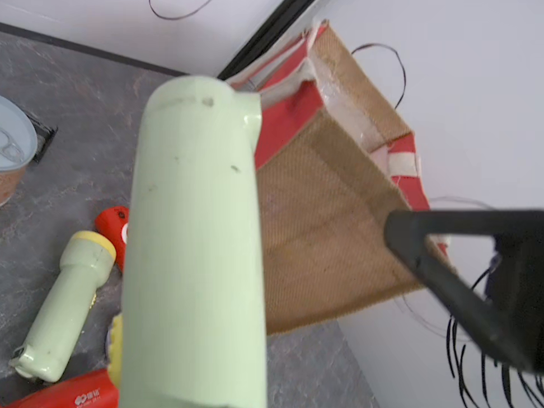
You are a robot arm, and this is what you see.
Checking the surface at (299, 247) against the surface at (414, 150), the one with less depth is the surface at (299, 247).
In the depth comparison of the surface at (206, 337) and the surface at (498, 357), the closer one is the surface at (206, 337).
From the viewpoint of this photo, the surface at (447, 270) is 18.2cm away.
